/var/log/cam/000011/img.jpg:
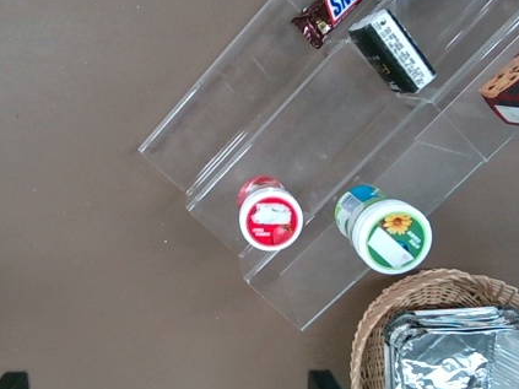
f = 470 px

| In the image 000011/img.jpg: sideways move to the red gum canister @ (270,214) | 6.8 cm right |
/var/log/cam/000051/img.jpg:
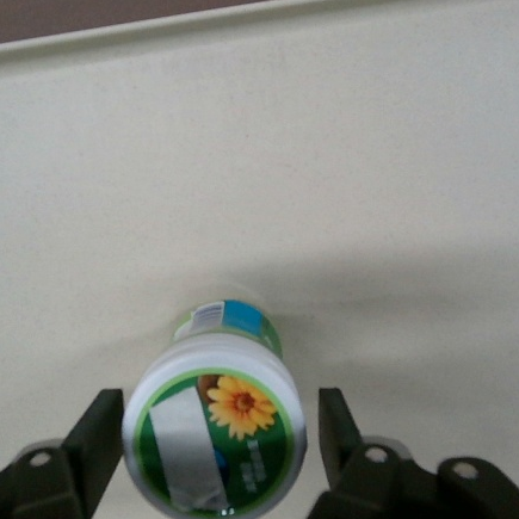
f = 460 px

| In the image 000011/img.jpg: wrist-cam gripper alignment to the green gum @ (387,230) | 14.6 cm right, 1.4 cm up |
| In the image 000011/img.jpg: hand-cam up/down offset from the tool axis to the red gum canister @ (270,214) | 1.9 cm up |
